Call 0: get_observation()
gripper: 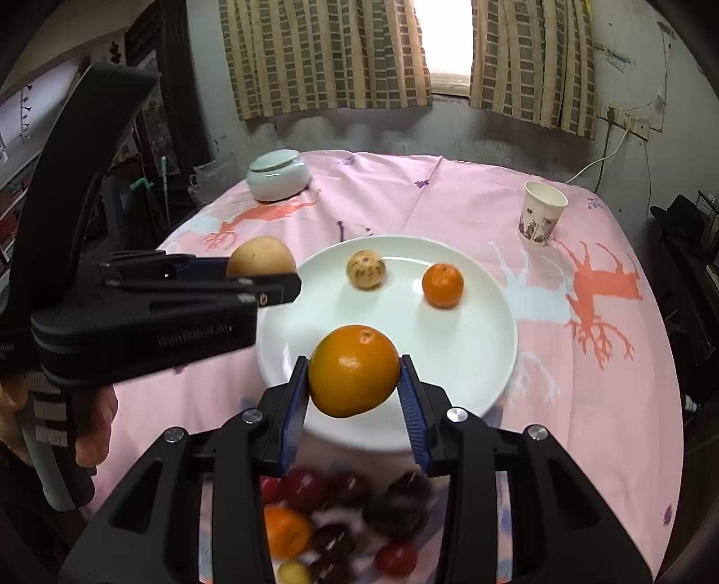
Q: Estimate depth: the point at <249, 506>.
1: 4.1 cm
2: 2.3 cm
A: 1: 4.1 cm
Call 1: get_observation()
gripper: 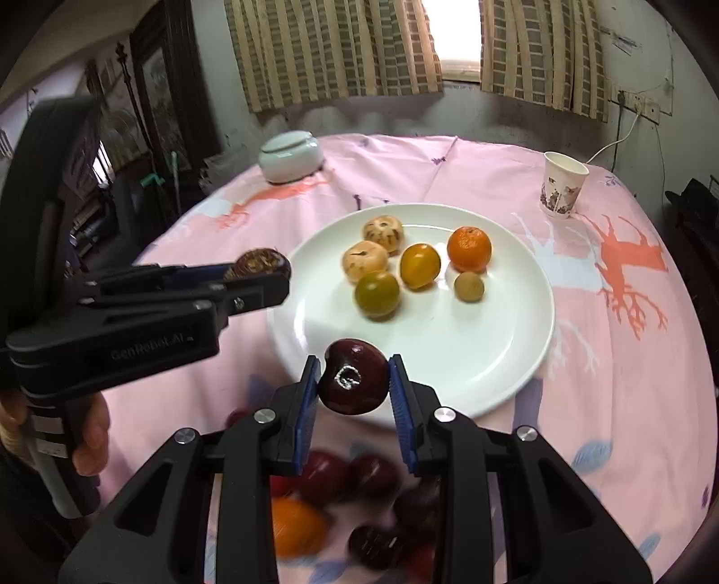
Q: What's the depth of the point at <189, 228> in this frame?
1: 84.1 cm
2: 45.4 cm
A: 2: 45.4 cm
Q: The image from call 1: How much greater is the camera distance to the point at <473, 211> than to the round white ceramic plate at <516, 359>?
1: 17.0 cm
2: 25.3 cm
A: 1: 17.0 cm
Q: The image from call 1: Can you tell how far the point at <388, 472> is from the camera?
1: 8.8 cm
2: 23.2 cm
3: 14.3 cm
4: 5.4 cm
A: 3: 14.3 cm
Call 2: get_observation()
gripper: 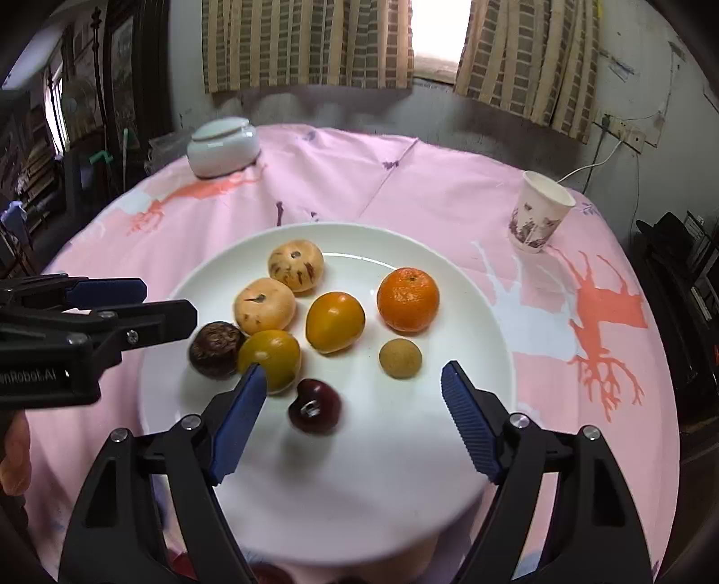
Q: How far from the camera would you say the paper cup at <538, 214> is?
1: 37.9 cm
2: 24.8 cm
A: 2: 24.8 cm
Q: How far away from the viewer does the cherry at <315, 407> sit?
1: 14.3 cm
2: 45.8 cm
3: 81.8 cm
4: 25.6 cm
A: 1: 14.3 cm
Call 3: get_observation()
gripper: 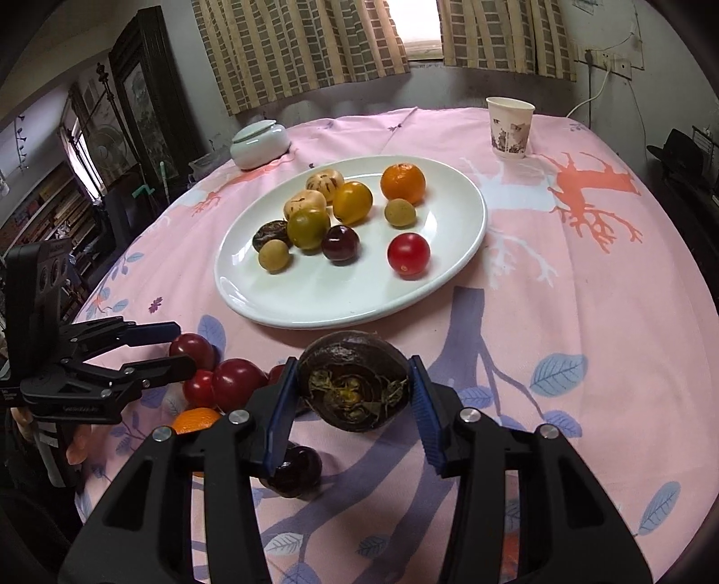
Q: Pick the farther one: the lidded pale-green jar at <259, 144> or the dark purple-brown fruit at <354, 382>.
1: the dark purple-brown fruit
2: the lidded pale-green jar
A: 2: the lidded pale-green jar
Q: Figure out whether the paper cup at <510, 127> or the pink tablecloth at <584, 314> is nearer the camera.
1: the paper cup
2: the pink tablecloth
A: 2: the pink tablecloth
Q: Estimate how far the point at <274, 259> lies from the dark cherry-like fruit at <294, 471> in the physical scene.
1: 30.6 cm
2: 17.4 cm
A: 2: 17.4 cm
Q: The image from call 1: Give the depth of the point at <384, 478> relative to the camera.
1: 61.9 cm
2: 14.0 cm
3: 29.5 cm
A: 2: 14.0 cm
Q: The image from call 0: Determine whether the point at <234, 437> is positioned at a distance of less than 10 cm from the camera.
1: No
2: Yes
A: 2: Yes
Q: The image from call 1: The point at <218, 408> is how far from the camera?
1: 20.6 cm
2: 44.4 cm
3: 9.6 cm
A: 1: 20.6 cm
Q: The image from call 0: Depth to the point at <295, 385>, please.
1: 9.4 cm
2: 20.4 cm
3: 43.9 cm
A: 1: 9.4 cm
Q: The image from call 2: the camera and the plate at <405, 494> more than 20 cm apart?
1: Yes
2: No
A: 2: No
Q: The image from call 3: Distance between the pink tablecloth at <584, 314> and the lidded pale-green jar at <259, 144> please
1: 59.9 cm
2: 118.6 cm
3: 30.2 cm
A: 1: 59.9 cm
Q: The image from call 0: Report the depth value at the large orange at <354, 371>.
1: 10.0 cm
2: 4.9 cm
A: 1: 10.0 cm
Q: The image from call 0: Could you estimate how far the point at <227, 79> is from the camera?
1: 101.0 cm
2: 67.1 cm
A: 1: 101.0 cm
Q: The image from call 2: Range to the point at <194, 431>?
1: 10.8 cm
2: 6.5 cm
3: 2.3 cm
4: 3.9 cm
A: 2: 6.5 cm
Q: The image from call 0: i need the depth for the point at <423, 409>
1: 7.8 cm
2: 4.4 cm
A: 1: 7.8 cm
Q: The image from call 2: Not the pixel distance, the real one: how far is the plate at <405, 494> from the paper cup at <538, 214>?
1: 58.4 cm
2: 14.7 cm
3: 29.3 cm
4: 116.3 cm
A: 3: 29.3 cm
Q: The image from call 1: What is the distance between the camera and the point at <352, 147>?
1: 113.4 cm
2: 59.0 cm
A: 2: 59.0 cm
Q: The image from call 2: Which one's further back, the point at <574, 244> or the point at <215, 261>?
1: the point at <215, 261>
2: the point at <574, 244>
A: 2: the point at <574, 244>
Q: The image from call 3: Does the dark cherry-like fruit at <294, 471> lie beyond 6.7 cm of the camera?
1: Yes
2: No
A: 1: Yes
